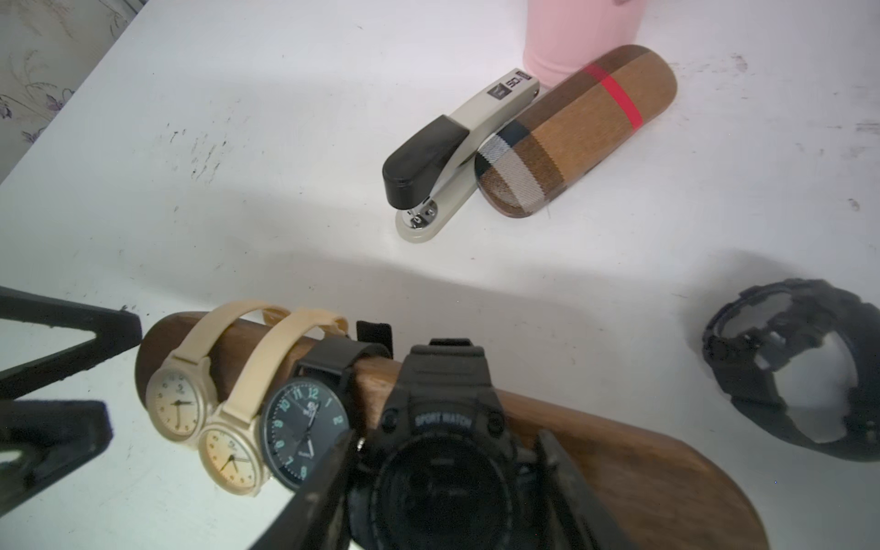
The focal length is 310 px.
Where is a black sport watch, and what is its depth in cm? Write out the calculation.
Location: (444, 478)
Opposite edges: (365, 444), (520, 444)
Size in pixels = 520 - 365 = 155 px
True size ≈ 4.3 cm
Distance from the camera = focal length · true size / size in pixels = 310 · 4.3 / 155 = 8.6 cm
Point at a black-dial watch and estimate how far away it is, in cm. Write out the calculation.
Location: (310, 411)
Opposite edges: (288, 381), (349, 427)
Size in pixels = √((349 - 288)² + (427 - 381)²) = 76 px
True size ≈ 2.9 cm
Distance from the camera = focal length · true size / size in pixels = 310 · 2.9 / 76 = 11.8 cm
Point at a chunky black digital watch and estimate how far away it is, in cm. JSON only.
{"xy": [744, 358], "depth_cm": 14.9}
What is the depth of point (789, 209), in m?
0.20
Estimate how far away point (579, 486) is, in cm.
6.7
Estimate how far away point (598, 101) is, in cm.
21.2
